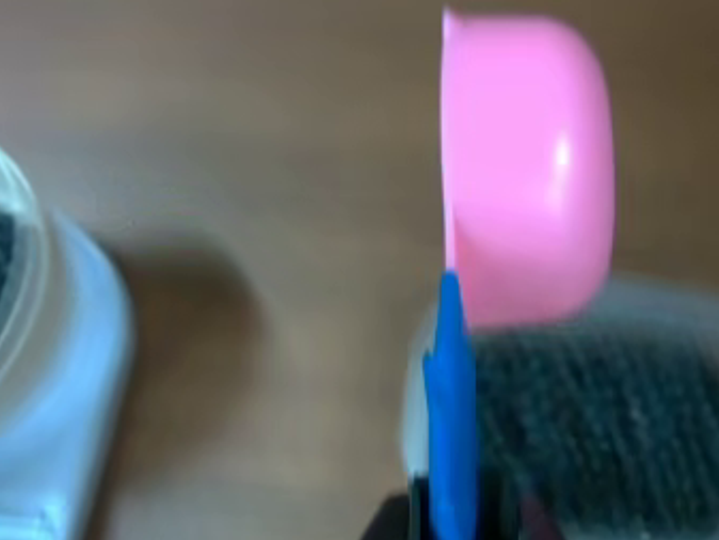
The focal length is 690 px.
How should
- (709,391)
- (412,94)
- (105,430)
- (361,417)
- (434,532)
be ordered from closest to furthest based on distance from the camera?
(434,532)
(709,391)
(361,417)
(105,430)
(412,94)

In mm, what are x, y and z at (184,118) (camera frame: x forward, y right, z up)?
(462, -108, 96)

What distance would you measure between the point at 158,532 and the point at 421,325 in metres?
0.171

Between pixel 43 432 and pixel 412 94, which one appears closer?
pixel 43 432

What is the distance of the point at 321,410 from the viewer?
37.5 centimetres

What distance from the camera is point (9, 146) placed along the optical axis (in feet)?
1.577

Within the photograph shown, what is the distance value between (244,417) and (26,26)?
32.4 centimetres

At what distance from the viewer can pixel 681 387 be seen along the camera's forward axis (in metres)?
0.305

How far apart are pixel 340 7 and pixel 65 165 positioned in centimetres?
20.2

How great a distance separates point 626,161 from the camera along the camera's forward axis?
0.390m

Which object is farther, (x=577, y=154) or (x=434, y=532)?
(x=577, y=154)

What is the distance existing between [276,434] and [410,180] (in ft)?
0.534

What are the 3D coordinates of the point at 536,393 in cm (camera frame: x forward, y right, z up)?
(31.4, 8.3, -5.8)

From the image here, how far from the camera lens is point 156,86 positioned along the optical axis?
1.559 ft

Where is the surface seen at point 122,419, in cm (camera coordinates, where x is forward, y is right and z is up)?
(39.8, -12.6, -8.1)

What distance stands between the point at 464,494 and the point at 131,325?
36.3 cm

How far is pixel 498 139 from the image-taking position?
0.129m

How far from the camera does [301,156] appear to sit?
434 mm

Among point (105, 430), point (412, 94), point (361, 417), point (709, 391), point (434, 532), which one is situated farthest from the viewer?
point (412, 94)

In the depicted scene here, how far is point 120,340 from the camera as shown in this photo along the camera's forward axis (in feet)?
1.306

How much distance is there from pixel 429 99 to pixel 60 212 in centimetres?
23.6

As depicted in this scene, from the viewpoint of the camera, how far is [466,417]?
0.087m
